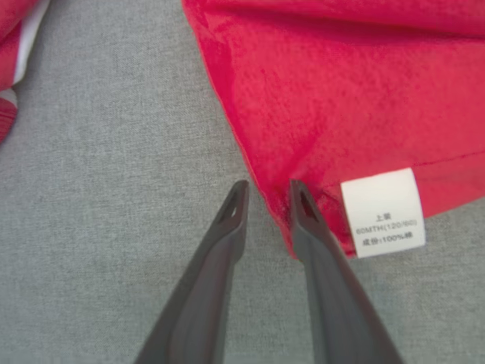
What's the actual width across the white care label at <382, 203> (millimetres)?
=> Around 26 millimetres across.
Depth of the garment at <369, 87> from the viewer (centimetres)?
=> Its depth is about 10.4 centimetres.
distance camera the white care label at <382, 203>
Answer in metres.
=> Its depth is about 0.092 metres.
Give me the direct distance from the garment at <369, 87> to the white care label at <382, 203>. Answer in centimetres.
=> 5.0 centimetres or so.
